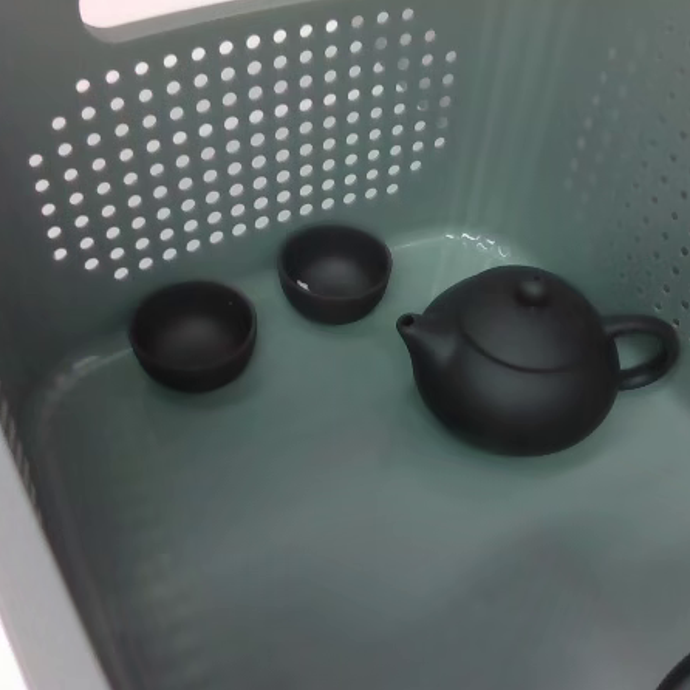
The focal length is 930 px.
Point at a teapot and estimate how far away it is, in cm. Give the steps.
Position in the image: (525, 378)
Endpoints: (490, 270), (588, 433)
Span in pixels = √((588 − 490)² + (433 − 270)²) = 190 px
Real span ≈ 7.4 cm
Distance = focal length × real span / span in pixels = 930 × 7.4 / 190 = 36.2 cm
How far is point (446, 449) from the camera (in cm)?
37.5
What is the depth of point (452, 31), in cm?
36.4
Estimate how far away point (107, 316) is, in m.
0.376
